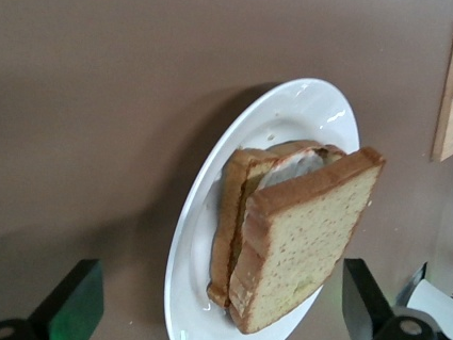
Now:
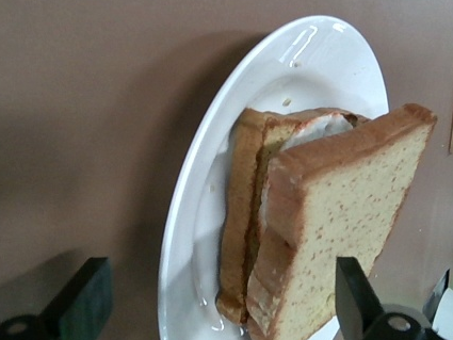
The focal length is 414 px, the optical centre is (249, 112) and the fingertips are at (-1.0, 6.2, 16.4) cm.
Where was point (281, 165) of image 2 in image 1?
[254, 204]
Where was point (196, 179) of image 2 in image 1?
[195, 207]
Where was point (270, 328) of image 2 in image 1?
[244, 313]
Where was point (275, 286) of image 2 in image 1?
[249, 283]
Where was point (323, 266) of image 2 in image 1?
[287, 270]
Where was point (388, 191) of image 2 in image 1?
[343, 215]
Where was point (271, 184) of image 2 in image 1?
[248, 214]
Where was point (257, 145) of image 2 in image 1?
[242, 179]
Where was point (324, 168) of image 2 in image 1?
[285, 206]
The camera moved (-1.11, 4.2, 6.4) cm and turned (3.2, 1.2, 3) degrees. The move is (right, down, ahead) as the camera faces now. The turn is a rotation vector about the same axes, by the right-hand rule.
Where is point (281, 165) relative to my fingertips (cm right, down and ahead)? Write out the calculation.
In image 1: (254, 204)
Lens distortion: small
Without the rotation = (254, 204) rotated by (-3.2, -1.2, -3) degrees = (251, 228)
Shift in y = 228 - 165 = 63 px
Pixels from centre = 228 - 112 = 116 px
Depth = (focal length * move down - pixels from centre * move ahead) / shift = (414 * 4.2 - 116 * 6.4) / 63 = (1738.8 - 742.4) / 63 = 996.4 / 63 = 15.8 cm
Right of the camera = (x - centre x) * depth / focal length = (281 - 249) * 15.8 / 414 = 1.2 cm
Down from the camera = (y - centre y) * depth / focal length = (165 - 112) * 15.8 / 414 = 2.0 cm
Offset = (right, down, depth) - fingertips = (1.2, 2.0, 15.8) - (-1.0, 6.2, 16.4) = (2.2, -4.2, -0.6) cm
Between the fingers? no
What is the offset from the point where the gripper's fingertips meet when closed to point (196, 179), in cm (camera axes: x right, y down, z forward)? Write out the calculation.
In image 1: (195, 207)
Lens distortion: small
Without the rotation = (195, 207) rotated by (-3.2, -1.2, -3) degrees = (191, 235)
Shift in y = 235 - 179 = 56 px
Pixels from centre = 235 - 112 = 123 px
Depth = (focal length * move down - pixels from centre * move ahead) / shift = (414 * 4.2 - 123 * 6.4) / 56 = (1738.8 - 787.2) / 56 = 951.6 / 56 = 17.0 cm
Right of the camera = (x - centre x) * depth / focal length = (196 - 249) * 17.0 / 414 = -2.2 cm
Down from the camera = (y - centre y) * depth / focal length = (179 - 112) * 17.0 / 414 = 2.8 cm
Offset = (right, down, depth) - fingertips = (-2.2, 2.8, 17.0) - (-1.0, 6.2, 16.4) = (-1.2, -3.4, 0.6) cm
Between the fingers? no
